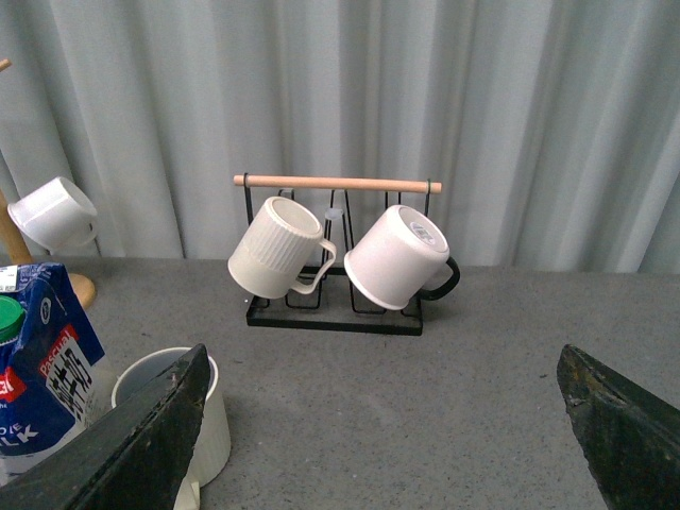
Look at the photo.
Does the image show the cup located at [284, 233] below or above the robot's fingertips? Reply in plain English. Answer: The cup located at [284, 233] appears above the robot's fingertips in the image.
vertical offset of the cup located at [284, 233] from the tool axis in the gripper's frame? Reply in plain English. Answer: In the gripper's own frame, the vertical correction needed to align with the cup located at [284, 233] is 5.3 inches down.
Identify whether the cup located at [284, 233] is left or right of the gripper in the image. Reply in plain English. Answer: Compared with the jaws, the cup located at [284, 233] is off to the left.
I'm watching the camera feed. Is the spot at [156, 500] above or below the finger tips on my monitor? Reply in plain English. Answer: The spot at [156, 500] appears below the finger tips in the image.
